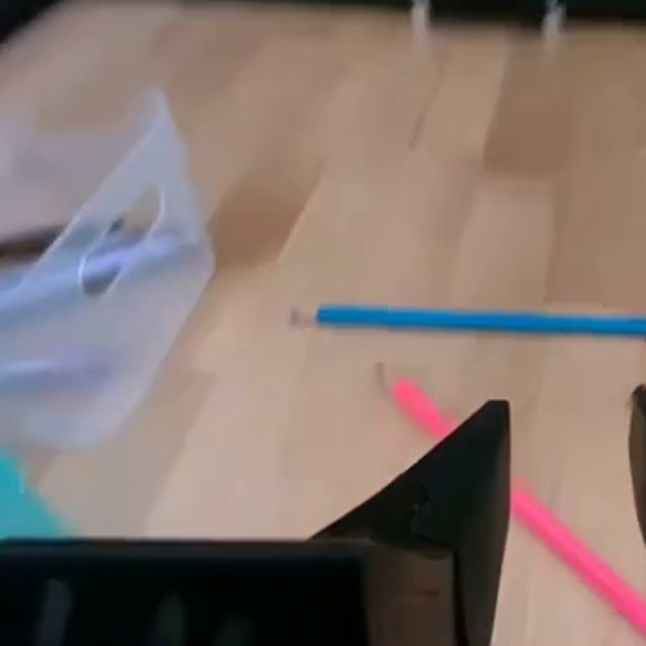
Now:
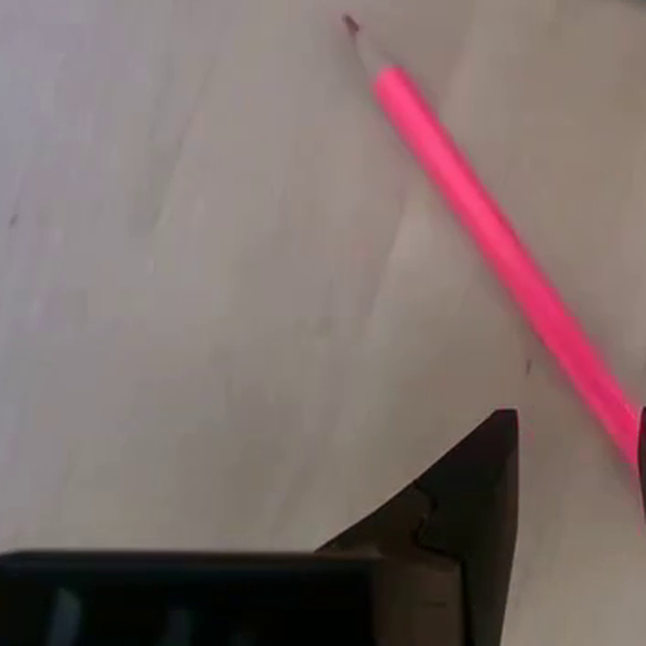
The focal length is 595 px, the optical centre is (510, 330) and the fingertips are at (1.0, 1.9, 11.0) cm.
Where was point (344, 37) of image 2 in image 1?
[377, 372]
